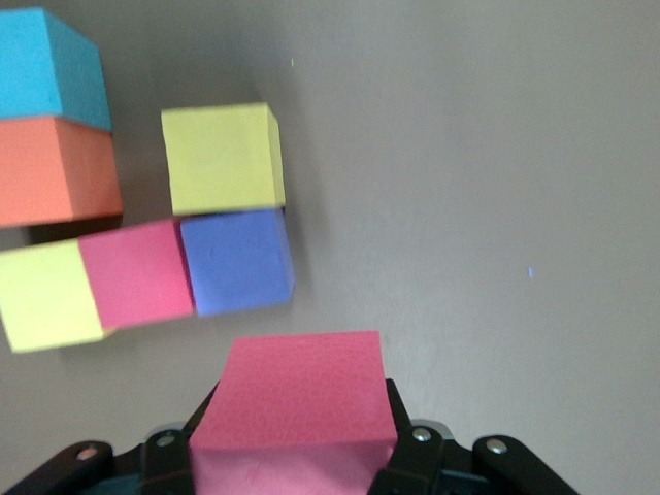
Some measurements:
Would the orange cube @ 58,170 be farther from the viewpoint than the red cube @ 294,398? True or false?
True
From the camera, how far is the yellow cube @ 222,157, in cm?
23.5 cm
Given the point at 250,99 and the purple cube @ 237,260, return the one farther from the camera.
The point at 250,99
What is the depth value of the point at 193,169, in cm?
23.5 cm
